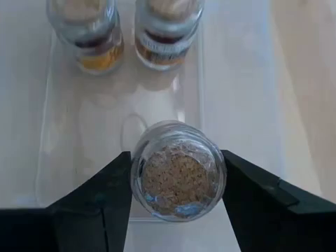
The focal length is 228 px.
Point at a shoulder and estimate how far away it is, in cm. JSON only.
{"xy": [138, 176], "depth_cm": 8.4}
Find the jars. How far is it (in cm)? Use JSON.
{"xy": [85, 35], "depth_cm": 12.2}
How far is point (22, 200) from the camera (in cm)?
15.7
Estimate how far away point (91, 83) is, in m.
0.175
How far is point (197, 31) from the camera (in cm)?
18.7
